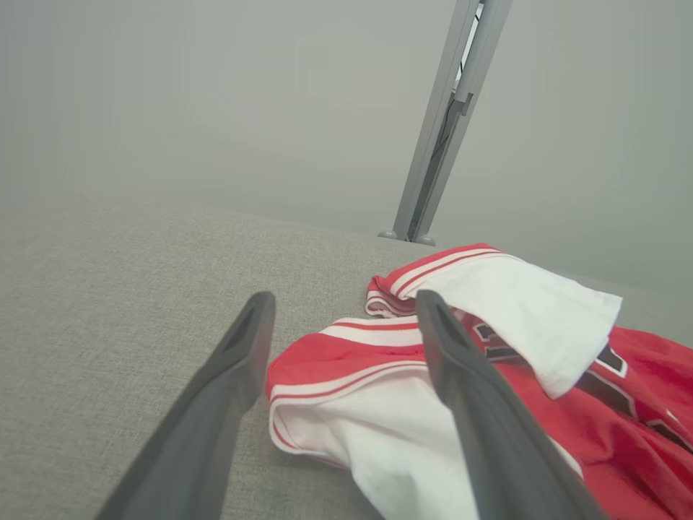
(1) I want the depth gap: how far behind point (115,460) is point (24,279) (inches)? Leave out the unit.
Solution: 3.6
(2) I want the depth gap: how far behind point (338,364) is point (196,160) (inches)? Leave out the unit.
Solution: 18.4
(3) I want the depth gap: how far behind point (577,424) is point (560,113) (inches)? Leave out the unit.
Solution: 15.4
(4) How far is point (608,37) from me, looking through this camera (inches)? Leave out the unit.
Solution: 20.0
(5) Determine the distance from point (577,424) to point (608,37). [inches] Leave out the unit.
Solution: 23.3
